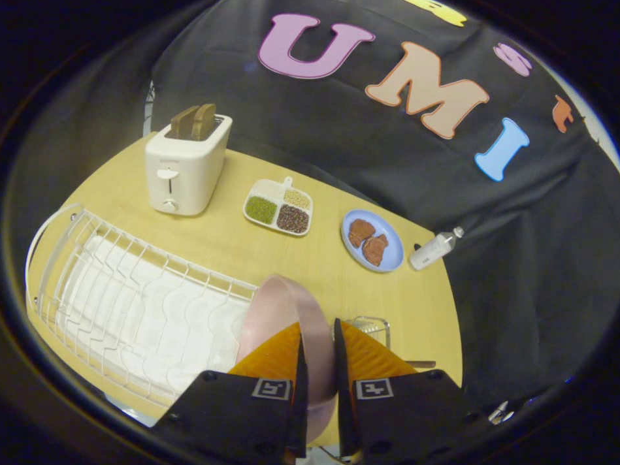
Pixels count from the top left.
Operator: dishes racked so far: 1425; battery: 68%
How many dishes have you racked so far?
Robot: I've racked 1425 dishes so far.
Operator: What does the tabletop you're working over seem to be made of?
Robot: It looks like light-coloured wood or a wood-effect laminate.
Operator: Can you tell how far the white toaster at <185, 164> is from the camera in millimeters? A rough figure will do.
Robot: 297
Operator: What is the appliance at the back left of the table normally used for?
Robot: It's normally used for toasting slices of bread.
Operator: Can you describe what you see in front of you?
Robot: I see a table against a black cloth with colourful letters on it, holding a toaster with bread, a dish rack, a divided dish of small grains or beans, a blue plate of brown food and a white bottle, with my gripper around a pale pink item.
